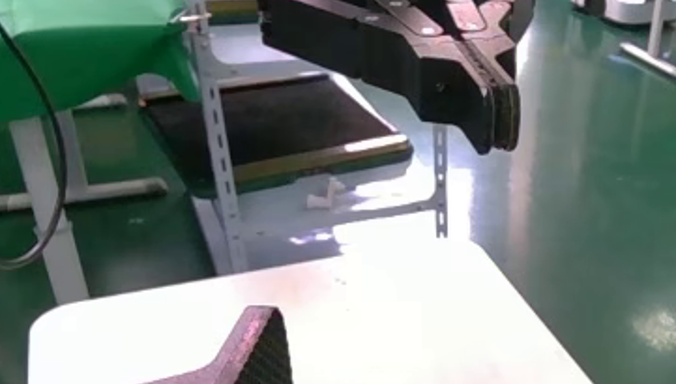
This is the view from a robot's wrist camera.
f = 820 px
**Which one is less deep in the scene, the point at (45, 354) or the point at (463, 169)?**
the point at (45, 354)

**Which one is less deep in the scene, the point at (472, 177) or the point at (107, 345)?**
the point at (107, 345)

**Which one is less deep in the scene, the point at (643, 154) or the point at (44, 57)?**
the point at (44, 57)

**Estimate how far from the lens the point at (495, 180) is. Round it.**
approximately 2.6 meters

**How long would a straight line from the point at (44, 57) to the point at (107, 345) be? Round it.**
approximately 0.7 meters

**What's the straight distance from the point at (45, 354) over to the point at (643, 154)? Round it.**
approximately 2.2 meters

